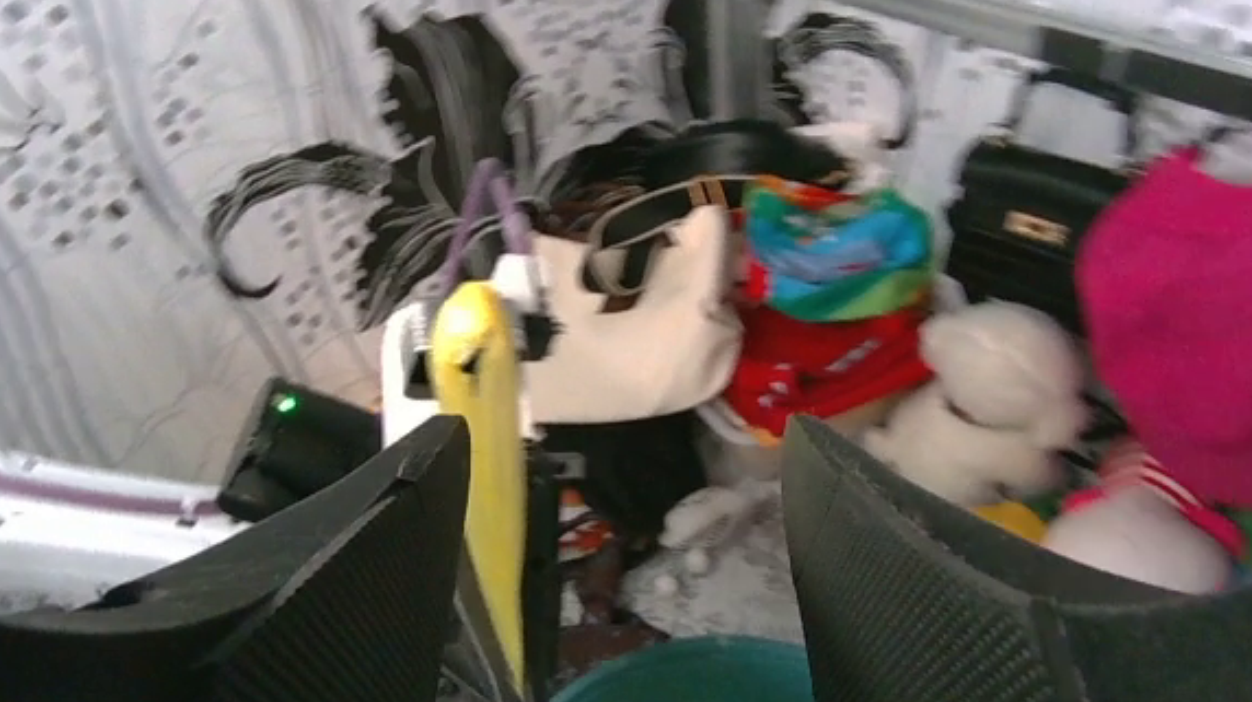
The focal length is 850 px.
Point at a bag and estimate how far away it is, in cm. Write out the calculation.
Position in the image: (1025, 206)
Edge pixels: (1004, 298), (1078, 76)
Size in pixels = √((1078 − 1004)² + (298 − 76)²) = 234 px
True size ≈ 19.2 cm
Distance from the camera = focal length × true size ÷ size in pixels = 850 × 19.2 ÷ 234 = 69.7 cm
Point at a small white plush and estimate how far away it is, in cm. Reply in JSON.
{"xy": [981, 436], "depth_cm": 75.1}
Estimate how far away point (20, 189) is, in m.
0.650
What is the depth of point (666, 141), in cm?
93.3
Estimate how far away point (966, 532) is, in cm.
9.0
